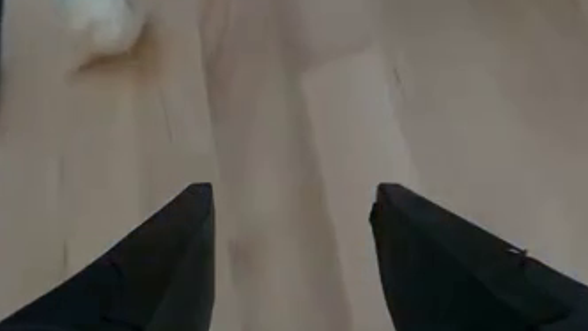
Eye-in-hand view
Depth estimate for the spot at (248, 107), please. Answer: approximately 30.0 centimetres
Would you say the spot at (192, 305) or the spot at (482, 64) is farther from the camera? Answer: the spot at (482, 64)
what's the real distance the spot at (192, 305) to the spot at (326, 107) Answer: approximately 21.2 centimetres
